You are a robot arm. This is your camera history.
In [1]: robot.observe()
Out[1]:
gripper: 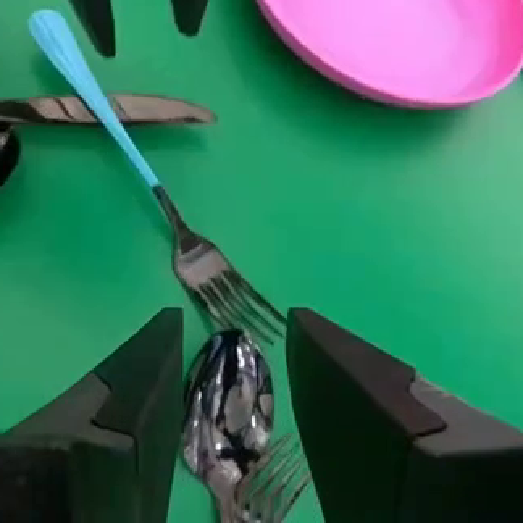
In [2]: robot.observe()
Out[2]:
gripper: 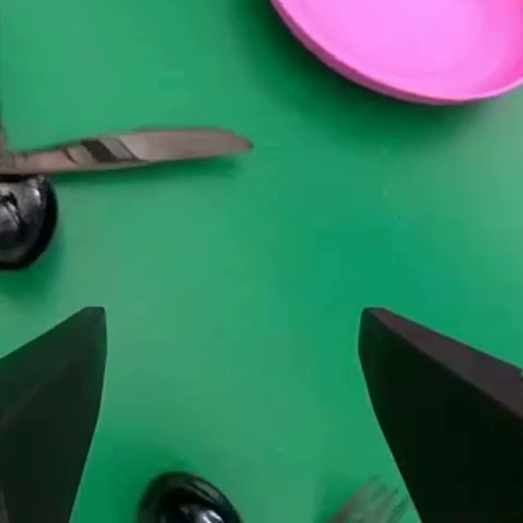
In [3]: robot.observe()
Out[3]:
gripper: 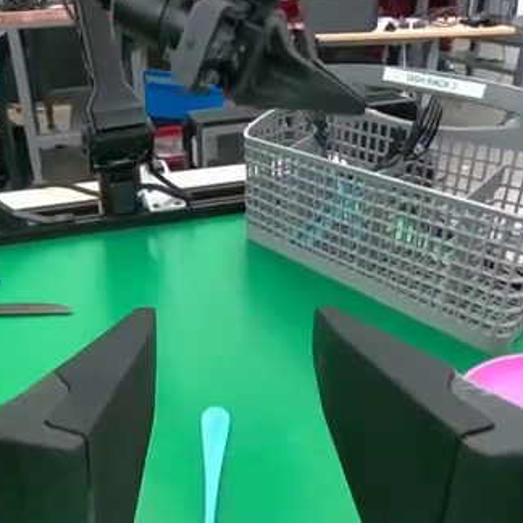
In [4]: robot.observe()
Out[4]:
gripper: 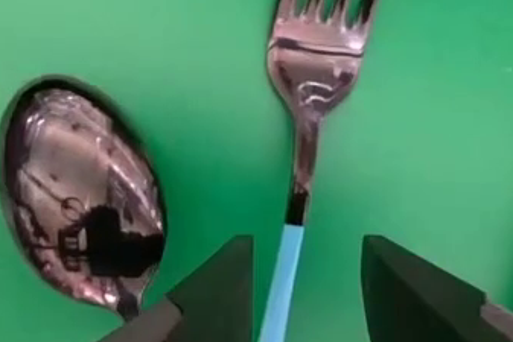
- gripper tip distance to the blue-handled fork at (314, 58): 4.9 centimeters
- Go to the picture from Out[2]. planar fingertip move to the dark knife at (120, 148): left 4.3 centimeters, up 0.7 centimeters
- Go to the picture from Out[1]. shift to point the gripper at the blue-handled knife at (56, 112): left 7.5 centimeters, up 2.2 centimeters
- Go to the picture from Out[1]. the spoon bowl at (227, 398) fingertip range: 12.1 centimeters
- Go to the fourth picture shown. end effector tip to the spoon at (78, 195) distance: 5.1 centimeters
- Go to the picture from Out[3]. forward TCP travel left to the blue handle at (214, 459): 18.8 centimeters
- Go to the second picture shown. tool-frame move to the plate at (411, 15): right 13.0 centimeters, up 7.0 centimeters, forward 26.1 centimeters
